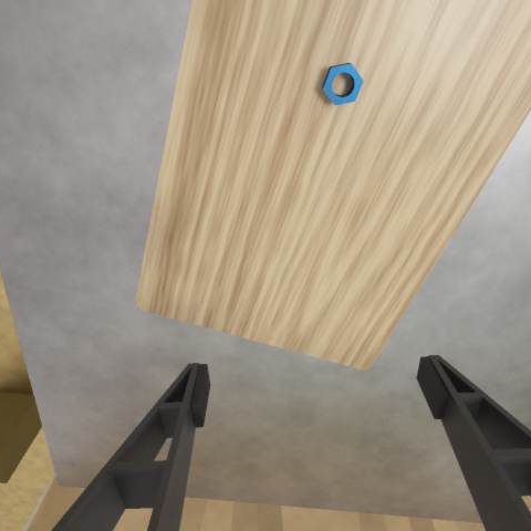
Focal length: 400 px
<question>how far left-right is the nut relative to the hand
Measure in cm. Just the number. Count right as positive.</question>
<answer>+5.0</answer>
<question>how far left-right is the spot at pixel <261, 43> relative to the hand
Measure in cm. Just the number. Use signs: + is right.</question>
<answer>-1.7</answer>
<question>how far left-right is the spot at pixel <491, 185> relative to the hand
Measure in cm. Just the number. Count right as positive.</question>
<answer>+17.7</answer>
